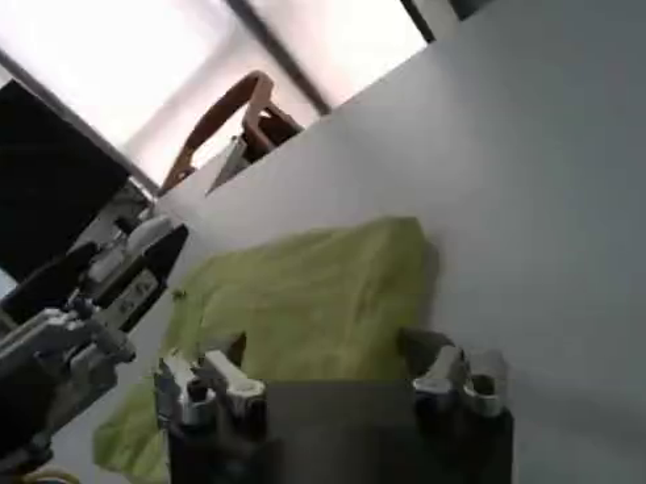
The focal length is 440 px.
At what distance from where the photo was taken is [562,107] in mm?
278

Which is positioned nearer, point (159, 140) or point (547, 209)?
point (547, 209)

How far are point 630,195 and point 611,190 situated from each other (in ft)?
0.03

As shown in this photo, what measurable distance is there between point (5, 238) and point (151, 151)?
5.273 ft

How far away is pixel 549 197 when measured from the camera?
0.24 metres

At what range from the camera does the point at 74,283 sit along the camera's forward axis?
271 millimetres

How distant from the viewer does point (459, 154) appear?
1.052 ft

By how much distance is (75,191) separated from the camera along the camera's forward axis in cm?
101.0

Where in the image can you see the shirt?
[296,303]

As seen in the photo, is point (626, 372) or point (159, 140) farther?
point (159, 140)

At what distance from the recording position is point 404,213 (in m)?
0.32

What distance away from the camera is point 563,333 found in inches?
7.17

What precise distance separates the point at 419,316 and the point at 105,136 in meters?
2.56

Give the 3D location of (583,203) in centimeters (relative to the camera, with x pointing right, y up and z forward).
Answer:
(13.0, 1.9, 21.9)

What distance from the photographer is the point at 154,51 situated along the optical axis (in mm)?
1930

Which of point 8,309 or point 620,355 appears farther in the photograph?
point 8,309

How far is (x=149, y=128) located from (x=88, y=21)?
540 millimetres

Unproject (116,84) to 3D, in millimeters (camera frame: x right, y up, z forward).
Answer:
(-1010, 766, 2111)
